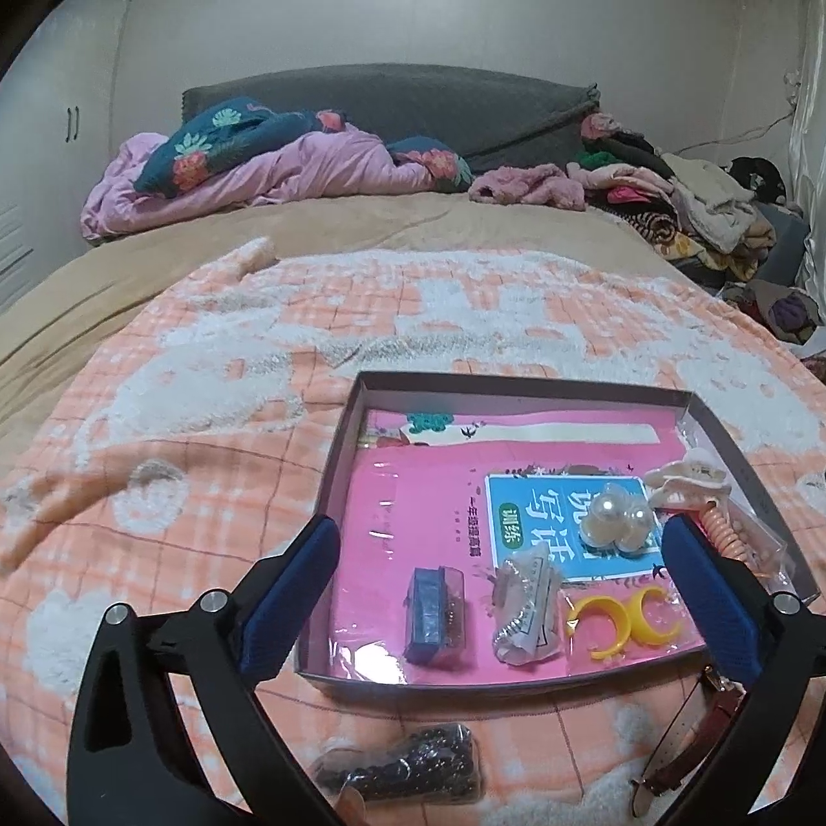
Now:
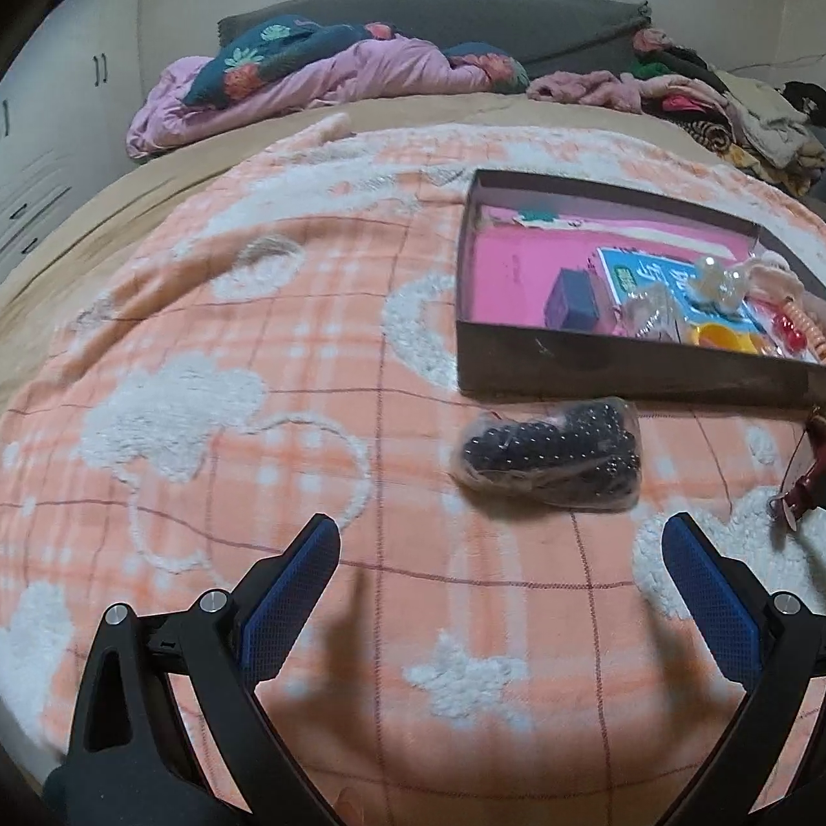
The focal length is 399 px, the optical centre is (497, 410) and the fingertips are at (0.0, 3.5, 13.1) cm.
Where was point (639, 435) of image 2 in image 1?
[486, 748]
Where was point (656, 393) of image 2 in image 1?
[513, 699]
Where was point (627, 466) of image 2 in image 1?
[462, 789]
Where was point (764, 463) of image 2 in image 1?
[633, 741]
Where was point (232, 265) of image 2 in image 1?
[127, 483]
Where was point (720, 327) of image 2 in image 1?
[604, 600]
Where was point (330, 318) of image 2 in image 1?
[208, 585]
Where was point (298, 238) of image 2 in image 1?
[180, 464]
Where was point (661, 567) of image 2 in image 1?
out of view
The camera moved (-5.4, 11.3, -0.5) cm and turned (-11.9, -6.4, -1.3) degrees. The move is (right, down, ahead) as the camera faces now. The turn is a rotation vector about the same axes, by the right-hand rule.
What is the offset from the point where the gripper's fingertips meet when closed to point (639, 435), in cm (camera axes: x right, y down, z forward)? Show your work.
Match in image 1: (486, 748)
Lens distortion: too large to triangulate
Depth by eye ≈ 16.1 cm
Right of the camera ≈ 6.0 cm
Down from the camera ≈ 1.1 cm
Offset = (right, down, depth) − fingertips = (6.0, 1.1, 16.1) − (0.0, 3.5, 13.1) = (6.0, -2.4, 3.0) cm
Between the fingers? no
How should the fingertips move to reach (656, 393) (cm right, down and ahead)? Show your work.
Match in image 1: (513, 699)
Lens distortion: too large to triangulate
Depth by eye ≈ 18.5 cm
Right of the camera ≈ 7.8 cm
Down from the camera ≈ -0.8 cm
Offset = (right, down, depth) − fingertips = (7.8, -0.8, 18.5) − (0.0, 3.5, 13.1) = (7.8, -4.3, 5.4) cm
Between the fingers? no
